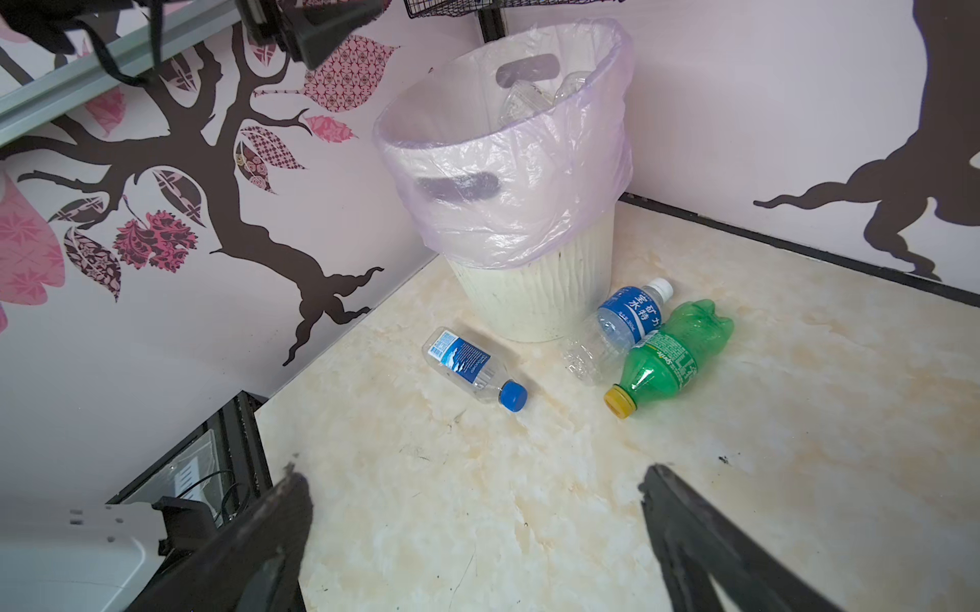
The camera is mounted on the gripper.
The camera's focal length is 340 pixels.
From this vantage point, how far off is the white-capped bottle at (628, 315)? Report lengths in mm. 406mm.
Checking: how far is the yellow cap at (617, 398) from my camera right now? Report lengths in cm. 36.6cm.
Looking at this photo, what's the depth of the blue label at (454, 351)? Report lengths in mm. 461mm.
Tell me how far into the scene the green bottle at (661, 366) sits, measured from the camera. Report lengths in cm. 36.0cm.
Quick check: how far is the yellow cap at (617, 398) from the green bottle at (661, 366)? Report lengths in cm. 5.5cm.
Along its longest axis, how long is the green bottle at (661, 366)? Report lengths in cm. 15.4cm.
